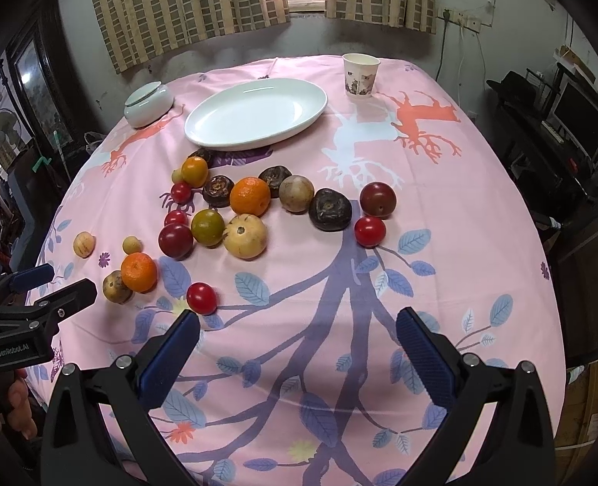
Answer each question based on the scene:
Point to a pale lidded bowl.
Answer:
(148,103)

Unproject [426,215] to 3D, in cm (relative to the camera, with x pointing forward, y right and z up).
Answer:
(25.1, 15.2, 3.3)

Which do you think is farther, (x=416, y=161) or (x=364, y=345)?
(x=416, y=161)

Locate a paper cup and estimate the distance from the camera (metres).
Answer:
[360,75], 0.350 metres

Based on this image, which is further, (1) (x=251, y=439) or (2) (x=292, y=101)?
(2) (x=292, y=101)

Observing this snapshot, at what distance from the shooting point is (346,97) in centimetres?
40.5

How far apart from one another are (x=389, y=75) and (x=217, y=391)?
26.96 inches

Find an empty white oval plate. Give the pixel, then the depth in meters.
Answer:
[256,113], 0.394 meters

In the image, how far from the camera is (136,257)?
224 mm

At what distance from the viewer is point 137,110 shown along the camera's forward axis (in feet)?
1.343

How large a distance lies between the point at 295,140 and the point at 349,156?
0.090 metres

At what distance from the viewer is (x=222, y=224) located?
25.0 centimetres

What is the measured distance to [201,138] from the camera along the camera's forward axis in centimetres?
36.2

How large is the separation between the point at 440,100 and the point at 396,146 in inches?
9.13

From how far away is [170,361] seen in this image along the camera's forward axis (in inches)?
2.96

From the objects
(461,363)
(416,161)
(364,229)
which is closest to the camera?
(461,363)

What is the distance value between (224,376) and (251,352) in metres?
0.035

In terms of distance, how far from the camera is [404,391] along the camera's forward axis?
0.538 feet

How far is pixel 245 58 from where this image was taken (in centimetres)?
87.7

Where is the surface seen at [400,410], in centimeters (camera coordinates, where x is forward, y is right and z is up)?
(15.6, 8.9, -14.7)
